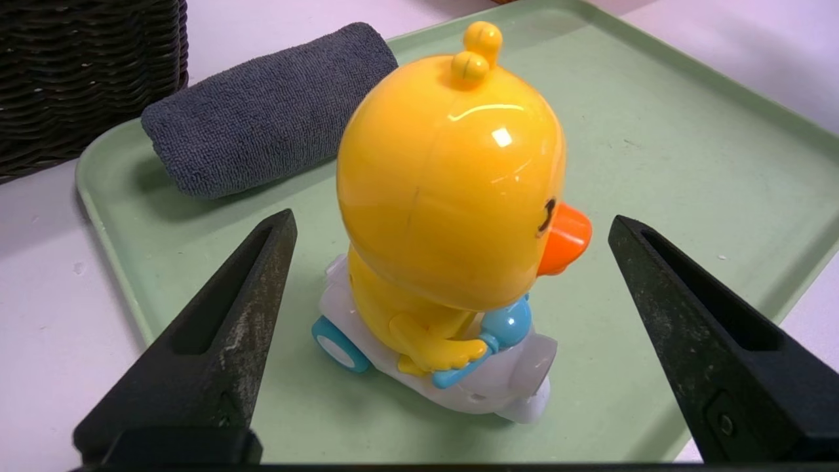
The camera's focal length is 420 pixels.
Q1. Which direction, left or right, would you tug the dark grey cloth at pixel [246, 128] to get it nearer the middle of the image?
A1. right

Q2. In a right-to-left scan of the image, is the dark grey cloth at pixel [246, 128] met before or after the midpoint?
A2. after

